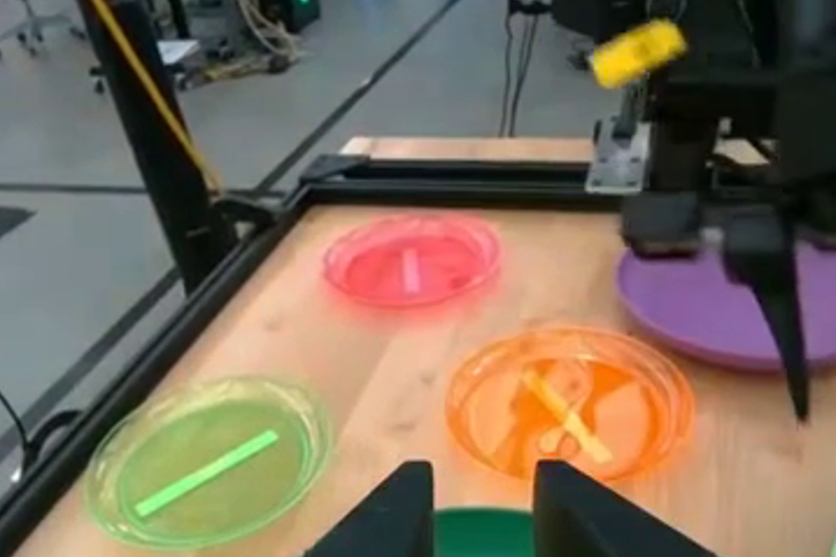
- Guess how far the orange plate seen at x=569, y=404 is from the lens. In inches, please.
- 19.8 inches
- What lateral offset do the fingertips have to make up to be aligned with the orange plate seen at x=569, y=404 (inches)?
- right by 3.6 inches
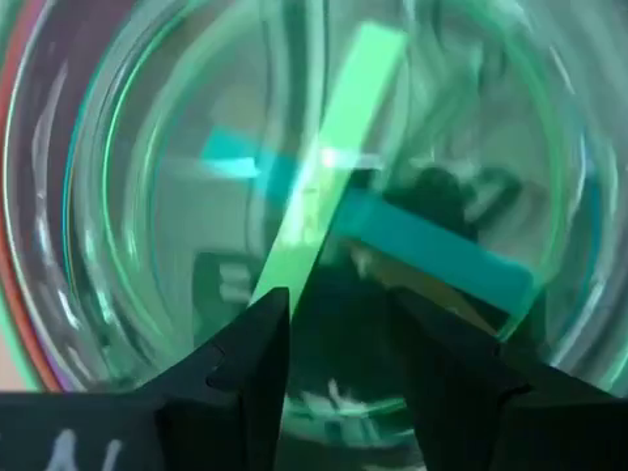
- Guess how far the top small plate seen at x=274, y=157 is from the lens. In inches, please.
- 5.8 inches
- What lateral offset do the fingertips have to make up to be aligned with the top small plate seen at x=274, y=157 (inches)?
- left by 0.8 inches
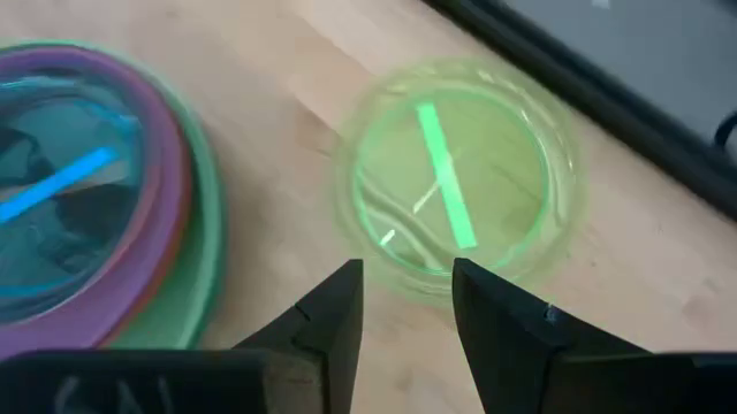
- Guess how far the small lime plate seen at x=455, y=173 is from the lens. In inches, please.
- 9.4 inches
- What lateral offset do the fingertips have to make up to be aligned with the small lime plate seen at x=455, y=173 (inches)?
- right by 1.7 inches
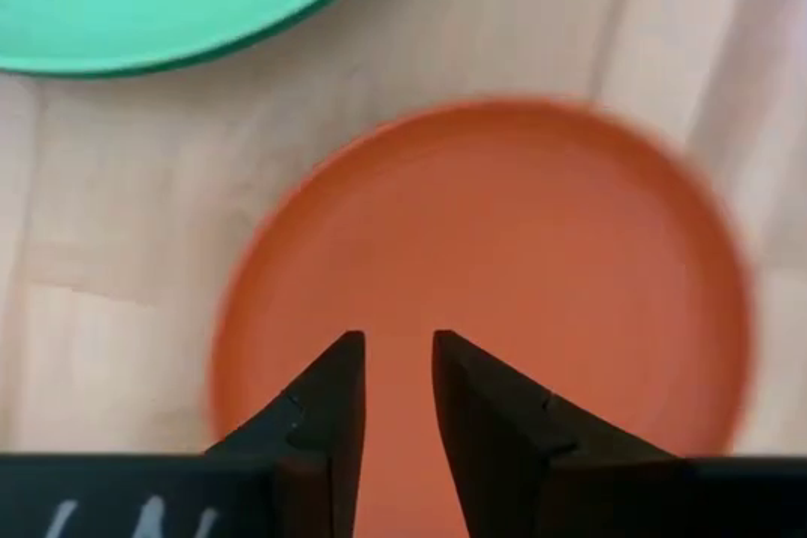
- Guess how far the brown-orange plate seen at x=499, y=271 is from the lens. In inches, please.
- 7.6 inches
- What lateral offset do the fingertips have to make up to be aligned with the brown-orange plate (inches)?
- right by 1.9 inches
